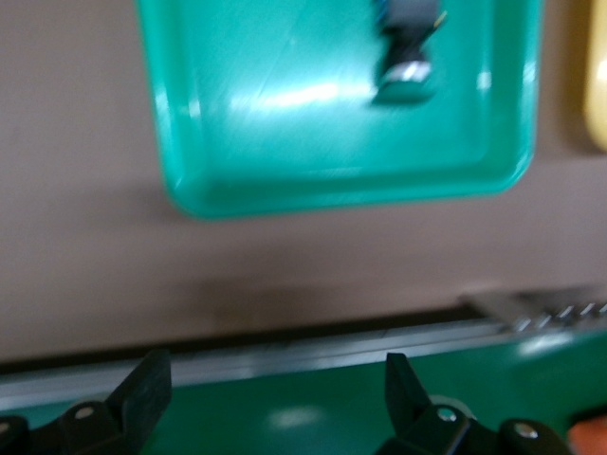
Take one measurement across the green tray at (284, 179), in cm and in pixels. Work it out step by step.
Actual span ≈ 25.5 cm
Edges: (154, 109), (536, 109)
Apparent span = 536 − 154 = 382 px
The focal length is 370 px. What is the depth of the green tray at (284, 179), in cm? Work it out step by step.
Depth = focal length × actual span / apparent span = 370 × 25.5 / 382 = 24.7 cm
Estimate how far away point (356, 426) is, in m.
0.236
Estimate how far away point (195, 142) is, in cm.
25.6
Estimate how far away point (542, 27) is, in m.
0.260
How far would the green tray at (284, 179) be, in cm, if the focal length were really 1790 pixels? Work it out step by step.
Depth = focal length × actual span / apparent span = 1790 × 25.5 / 382 = 119.5 cm
